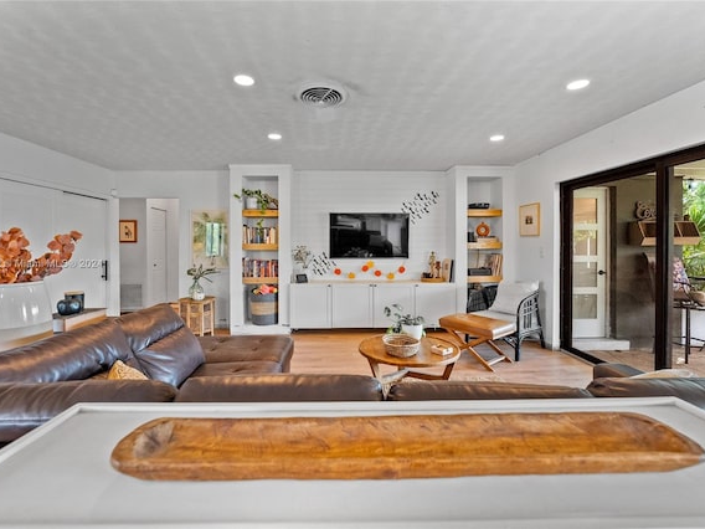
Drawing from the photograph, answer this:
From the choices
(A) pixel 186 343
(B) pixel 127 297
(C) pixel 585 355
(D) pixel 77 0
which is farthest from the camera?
(B) pixel 127 297

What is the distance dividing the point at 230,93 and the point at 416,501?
261 centimetres

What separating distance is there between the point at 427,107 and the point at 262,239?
277 centimetres

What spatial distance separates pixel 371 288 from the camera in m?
4.42

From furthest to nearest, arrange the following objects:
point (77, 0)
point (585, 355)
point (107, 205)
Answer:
point (107, 205) > point (585, 355) > point (77, 0)

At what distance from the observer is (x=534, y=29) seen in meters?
1.67

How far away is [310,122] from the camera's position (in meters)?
2.83

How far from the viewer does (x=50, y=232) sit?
3.61 metres

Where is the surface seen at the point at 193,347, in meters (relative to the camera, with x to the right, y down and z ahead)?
(-1.04, 0.54, 2.02)

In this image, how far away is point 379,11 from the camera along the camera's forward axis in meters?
1.53

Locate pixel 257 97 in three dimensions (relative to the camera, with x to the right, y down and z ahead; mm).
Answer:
(-719, -1253, 2347)

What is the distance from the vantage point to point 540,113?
8.94 feet

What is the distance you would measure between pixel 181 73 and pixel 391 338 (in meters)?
2.33

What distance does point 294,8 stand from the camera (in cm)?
149

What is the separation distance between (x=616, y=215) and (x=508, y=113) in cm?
162

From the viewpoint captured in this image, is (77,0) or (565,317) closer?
(77,0)

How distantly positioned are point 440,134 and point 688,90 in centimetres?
173

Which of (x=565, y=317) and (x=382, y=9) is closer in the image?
(x=382, y=9)

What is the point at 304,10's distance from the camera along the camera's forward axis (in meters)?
1.50

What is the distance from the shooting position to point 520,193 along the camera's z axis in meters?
4.33

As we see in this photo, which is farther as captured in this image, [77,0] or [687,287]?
[687,287]

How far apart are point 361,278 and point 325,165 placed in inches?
67.8

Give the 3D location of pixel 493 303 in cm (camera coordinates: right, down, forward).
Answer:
(173, 48, 398)
